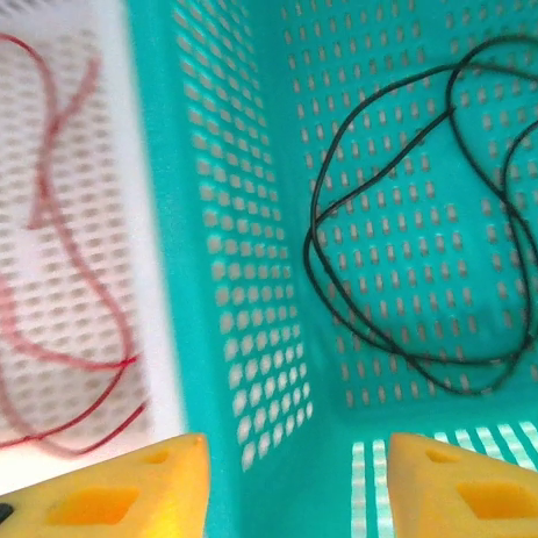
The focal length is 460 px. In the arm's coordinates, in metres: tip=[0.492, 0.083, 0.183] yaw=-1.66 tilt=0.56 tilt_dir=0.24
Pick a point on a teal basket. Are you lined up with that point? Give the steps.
Teal basket: pixel (250, 81)
Spot straight below the gripper: (354, 368)
Error right in the image ≈ -0.052 m
Error up in the image ≈ 0.155 m
Image right, in the arm's axes = (cos(yaw), sin(yaw)) = (cos(-1.66), sin(-1.66)) = (-0.089, -0.996)
Image up, in the arm's axes = (-sin(yaw), cos(yaw)) = (0.996, -0.089)
Move = error right · image right + error up · image up = -0.052 · (-0.089, -0.996) + 0.155 · (0.996, -0.089) = (0.159, 0.038) m
New position = tip + move = (0.492, 0.083) + (0.159, 0.038) = (0.651, 0.121) m
Length of the move = √(0.159² + 0.038²) = 0.163 m
Lined up (within 0.02 m)? 0.163 ≥ 0.02, so no
